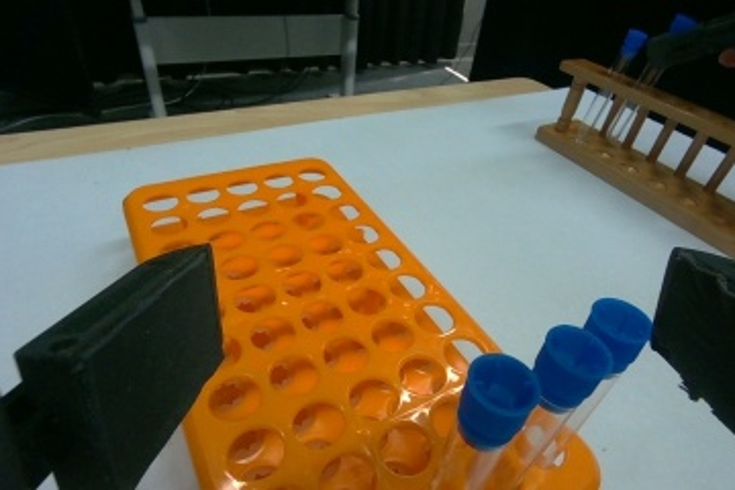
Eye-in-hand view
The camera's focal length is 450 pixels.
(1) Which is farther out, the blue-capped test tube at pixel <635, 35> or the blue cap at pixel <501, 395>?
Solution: The blue-capped test tube
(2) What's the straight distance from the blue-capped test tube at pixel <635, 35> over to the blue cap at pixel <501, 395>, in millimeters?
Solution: 406 millimeters
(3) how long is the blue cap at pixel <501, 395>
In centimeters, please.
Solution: 2.1 centimeters
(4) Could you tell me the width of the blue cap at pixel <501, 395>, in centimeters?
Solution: 1.4 centimeters
